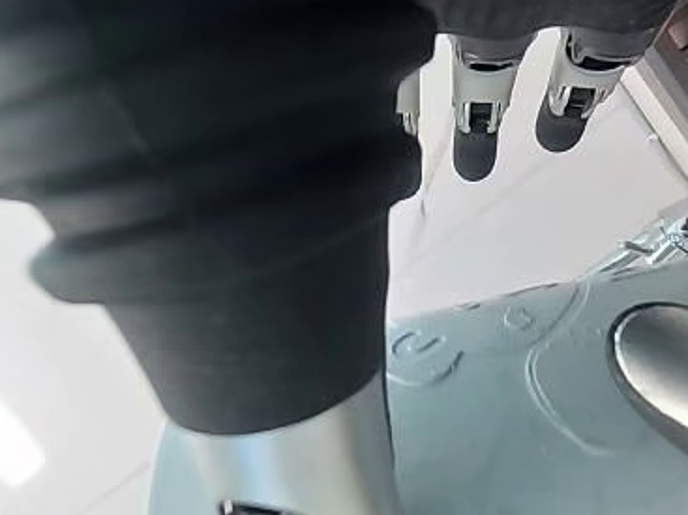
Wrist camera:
Input: What distance is point (381, 420) from the camera at? A rough figure will do.
Output: 0.07 m.
Input: What distance is point (203, 416) from the camera at? A rough figure will do.
Output: 0.06 m.
Input: What distance is point (345, 354) from the camera at? A rough figure will do.
Output: 0.06 m.
Input: What distance is point (585, 105) from the camera at? A rough figure will do.
Output: 0.17 m.
Input: What distance is point (531, 321) from the camera at? A rough figure will do.
Output: 0.09 m.
Input: What distance is point (276, 422) from the camera at? A rough figure will do.
Output: 0.06 m.
Input: Report the point-to-point distance between point (345, 354) and point (276, 422). A rough figure will do.
Output: 0.01 m.
